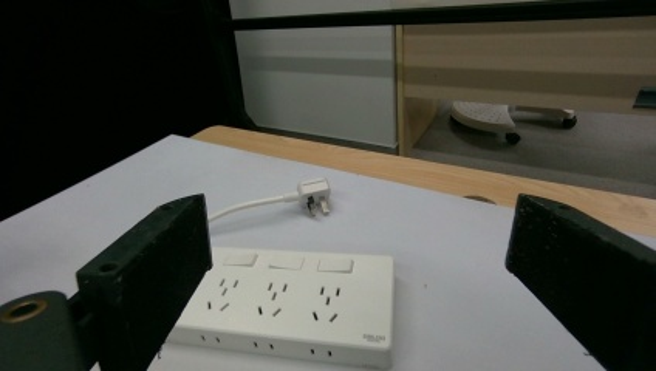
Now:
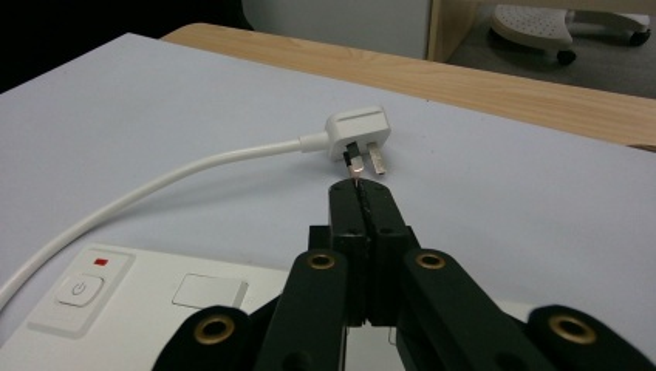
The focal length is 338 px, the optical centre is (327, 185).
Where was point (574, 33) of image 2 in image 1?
[519, 119]
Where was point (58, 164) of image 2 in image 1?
[141, 215]
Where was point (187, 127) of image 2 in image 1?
[218, 193]
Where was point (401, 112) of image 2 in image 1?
[343, 181]
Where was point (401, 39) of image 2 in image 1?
[375, 127]
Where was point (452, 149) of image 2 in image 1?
[366, 199]
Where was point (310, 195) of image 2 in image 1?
[289, 225]
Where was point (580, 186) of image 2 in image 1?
[426, 214]
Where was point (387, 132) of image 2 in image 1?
[329, 190]
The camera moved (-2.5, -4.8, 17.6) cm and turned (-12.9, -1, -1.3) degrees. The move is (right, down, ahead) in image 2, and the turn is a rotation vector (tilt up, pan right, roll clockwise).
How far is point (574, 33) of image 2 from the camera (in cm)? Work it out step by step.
Match in image 1: (519, 119)
Lens distortion: small
Corrected for the turn = (519, 119) rotated by (12.9, 1, 1.3) degrees = (544, 39)
Shift in x = 544 − 574 = -30 px
Pixels from centre = 544 − 327 = 217 px
Depth = (focal length × move right − pixels from centre × move ahead) ÷ shift = (338 × (-2.5) − 217 × 17.6) ÷ (-30) = (-845 − 3819.2) ÷ (-30) = -4664.2 ÷ (-30) = 155.5 cm
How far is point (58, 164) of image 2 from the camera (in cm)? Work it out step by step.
Match in image 1: (141, 215)
Lens distortion: small
Corrected for the turn = (141, 215) rotated by (12.9, 1, 1.3) degrees = (148, 134)
Shift in x = 148 − 58 = 90 px
Pixels from centre = 148 − 327 = -179 px
Depth = (focal length × move right − pixels from centre × move ahead) ÷ shift = (338 × (-2.5) − (-179) × 17.6) ÷ 90 = (-845 − (-3150.4)) ÷ 90 = 2305.4 ÷ 90 = 25.6 cm
